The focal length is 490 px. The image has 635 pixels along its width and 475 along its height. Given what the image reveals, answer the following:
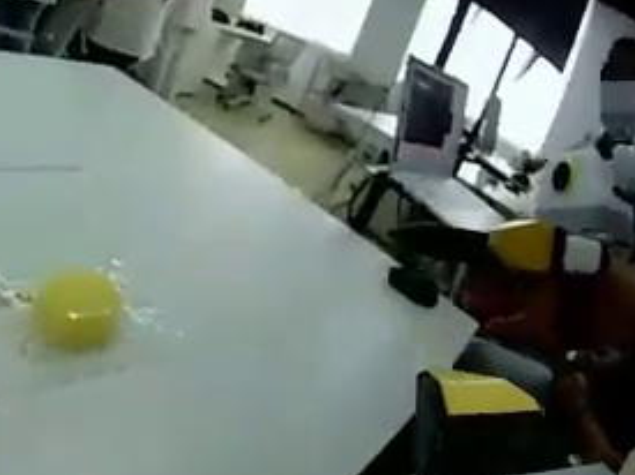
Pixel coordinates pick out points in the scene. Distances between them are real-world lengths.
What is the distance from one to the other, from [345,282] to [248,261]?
0.549 ft

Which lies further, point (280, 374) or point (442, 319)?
point (442, 319)

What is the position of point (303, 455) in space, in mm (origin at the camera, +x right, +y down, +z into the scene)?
(-1, 199, 420)

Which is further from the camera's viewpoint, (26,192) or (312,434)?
(26,192)

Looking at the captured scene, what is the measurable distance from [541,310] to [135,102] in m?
1.034

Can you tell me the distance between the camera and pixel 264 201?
34.89 inches

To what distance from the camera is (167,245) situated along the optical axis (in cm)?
61.0

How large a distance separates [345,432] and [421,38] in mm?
4927

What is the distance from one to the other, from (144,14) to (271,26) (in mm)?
3700

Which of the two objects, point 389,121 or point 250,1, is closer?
point 389,121

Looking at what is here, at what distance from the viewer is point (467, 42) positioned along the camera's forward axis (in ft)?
14.955

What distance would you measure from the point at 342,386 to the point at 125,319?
0.249 metres

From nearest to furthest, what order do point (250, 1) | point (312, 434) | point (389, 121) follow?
1. point (312, 434)
2. point (389, 121)
3. point (250, 1)

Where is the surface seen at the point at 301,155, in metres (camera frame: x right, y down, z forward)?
(-0.140, -0.732, 4.378)

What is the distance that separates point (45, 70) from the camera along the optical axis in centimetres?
99.6

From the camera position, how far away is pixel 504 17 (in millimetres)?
945

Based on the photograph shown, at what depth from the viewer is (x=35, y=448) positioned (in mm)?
288

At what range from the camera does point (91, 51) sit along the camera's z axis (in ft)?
6.266

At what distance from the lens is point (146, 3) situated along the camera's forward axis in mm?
1817

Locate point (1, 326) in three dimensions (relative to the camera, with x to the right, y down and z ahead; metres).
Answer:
(-0.267, 0.088, 0.358)

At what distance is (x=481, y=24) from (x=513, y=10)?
406.5cm

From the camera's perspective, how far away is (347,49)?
501.9 centimetres

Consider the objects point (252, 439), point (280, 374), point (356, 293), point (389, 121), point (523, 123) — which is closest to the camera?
point (252, 439)
